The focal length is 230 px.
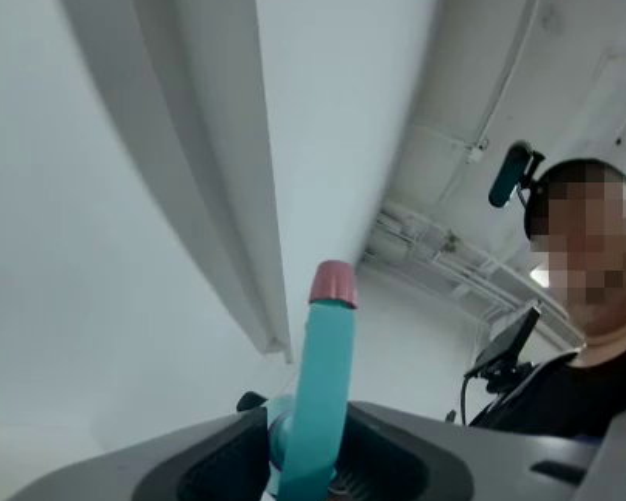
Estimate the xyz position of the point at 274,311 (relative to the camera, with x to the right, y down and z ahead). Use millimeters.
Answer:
(-180, 285, 1057)

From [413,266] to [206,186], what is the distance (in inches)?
108.42

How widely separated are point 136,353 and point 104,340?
124 mm

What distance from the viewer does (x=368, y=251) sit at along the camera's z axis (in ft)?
9.568

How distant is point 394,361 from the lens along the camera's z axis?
89.56 inches

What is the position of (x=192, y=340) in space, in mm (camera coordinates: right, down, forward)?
(-400, 293, 676)

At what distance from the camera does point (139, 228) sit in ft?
1.199

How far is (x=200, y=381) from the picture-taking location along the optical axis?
848mm

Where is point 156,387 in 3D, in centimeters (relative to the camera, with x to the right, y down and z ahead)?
(-50.7, 43.3, 58.1)

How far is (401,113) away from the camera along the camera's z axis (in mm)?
1150

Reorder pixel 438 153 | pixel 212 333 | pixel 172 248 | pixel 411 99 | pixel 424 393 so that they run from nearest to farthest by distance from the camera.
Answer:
pixel 172 248, pixel 212 333, pixel 411 99, pixel 438 153, pixel 424 393

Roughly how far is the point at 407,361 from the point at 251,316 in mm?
2019

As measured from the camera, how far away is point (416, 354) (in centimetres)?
233.6

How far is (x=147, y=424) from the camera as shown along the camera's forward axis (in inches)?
23.21

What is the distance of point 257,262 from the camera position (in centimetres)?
73.4

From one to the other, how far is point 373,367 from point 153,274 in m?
2.345

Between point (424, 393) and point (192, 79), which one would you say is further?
point (424, 393)

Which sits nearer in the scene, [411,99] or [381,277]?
[411,99]

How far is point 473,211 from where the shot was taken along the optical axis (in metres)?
2.037

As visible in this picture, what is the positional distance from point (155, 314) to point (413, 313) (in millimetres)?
2733

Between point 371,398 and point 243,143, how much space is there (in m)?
2.426

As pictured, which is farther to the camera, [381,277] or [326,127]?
[381,277]

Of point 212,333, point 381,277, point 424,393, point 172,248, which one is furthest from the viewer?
point 381,277
